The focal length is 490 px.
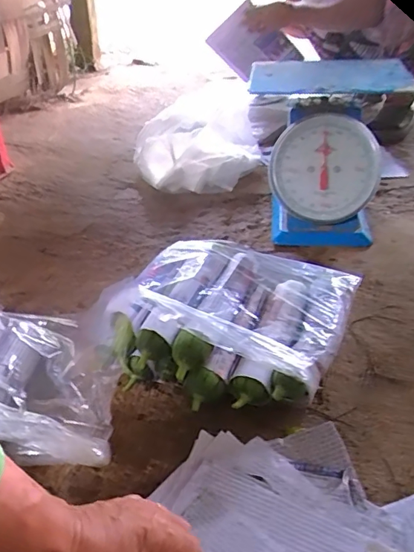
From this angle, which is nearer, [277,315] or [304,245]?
[277,315]

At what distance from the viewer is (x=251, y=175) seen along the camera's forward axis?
1.142m

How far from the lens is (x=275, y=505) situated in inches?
21.06

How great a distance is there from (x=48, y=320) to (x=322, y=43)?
47.95 inches

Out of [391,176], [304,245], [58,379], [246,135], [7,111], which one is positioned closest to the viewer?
[58,379]

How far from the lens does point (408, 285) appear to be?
2.672 ft

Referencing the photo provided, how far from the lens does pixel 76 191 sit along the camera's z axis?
1247 mm

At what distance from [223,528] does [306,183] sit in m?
0.628

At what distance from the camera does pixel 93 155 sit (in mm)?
1462

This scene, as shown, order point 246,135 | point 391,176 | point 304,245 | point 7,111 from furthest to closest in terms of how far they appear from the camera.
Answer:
point 7,111 > point 246,135 > point 391,176 > point 304,245

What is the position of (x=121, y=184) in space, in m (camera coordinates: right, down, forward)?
(-0.220, -0.236, 1.255)

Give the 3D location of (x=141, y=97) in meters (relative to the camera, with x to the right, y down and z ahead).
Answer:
(-0.256, -0.700, 1.898)

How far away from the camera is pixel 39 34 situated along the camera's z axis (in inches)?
70.64

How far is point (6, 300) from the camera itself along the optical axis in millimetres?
887

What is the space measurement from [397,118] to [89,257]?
92.0 cm

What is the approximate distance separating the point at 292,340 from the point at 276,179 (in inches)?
16.01

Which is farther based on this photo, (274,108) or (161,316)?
(274,108)

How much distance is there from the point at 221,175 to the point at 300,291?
49.9 cm

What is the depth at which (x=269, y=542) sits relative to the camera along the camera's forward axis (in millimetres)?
503

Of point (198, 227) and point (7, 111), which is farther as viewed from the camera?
point (7, 111)

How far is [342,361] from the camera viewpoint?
69.3 centimetres

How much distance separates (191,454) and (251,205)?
63.4cm

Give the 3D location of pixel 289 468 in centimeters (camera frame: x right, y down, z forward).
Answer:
(9.6, 22.4, 56.7)
